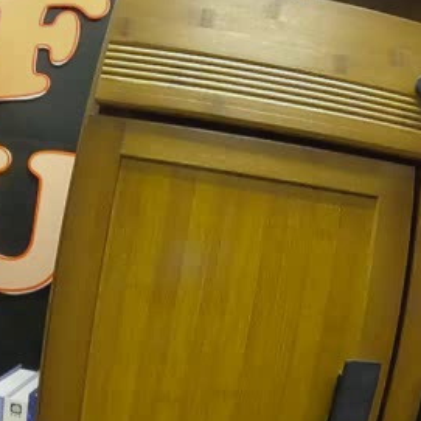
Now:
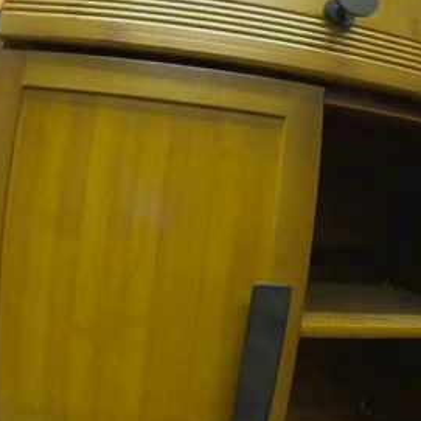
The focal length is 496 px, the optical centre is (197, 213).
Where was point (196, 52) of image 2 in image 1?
[294, 129]
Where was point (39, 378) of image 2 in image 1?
out of view
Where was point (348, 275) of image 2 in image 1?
hidden
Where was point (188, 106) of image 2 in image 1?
[286, 183]
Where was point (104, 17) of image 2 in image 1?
[205, 89]
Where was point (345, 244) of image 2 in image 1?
hidden
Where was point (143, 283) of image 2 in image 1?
[234, 357]
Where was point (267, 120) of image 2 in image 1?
[361, 200]
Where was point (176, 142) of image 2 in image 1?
[273, 218]
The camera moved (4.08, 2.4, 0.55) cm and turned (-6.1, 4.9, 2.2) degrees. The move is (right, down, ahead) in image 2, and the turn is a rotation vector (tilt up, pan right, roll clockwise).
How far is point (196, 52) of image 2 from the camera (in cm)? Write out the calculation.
In image 1: (294, 129)
Lens distortion: too large to triangulate
Depth by eye ≈ 35.9 cm
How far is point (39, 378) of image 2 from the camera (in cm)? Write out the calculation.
In image 1: out of view, so can't triangulate
Depth by eye ≈ 35.2 cm
